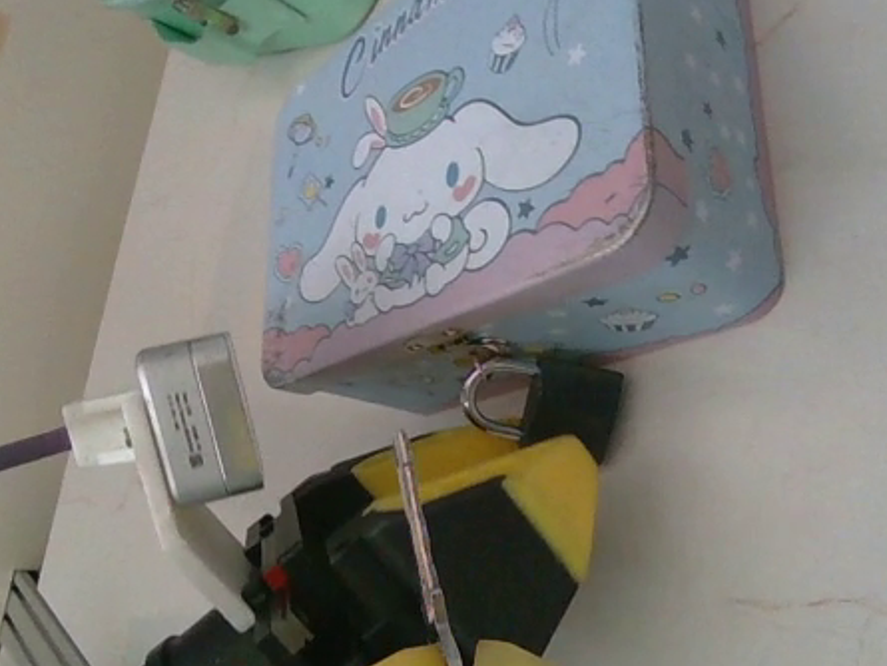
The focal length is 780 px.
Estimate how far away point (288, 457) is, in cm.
41.7
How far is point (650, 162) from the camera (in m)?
0.180
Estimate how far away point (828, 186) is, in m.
0.224
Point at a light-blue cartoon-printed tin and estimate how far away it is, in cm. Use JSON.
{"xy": [523, 166], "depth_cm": 21.1}
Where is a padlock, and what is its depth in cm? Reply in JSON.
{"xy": [571, 399], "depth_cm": 25.2}
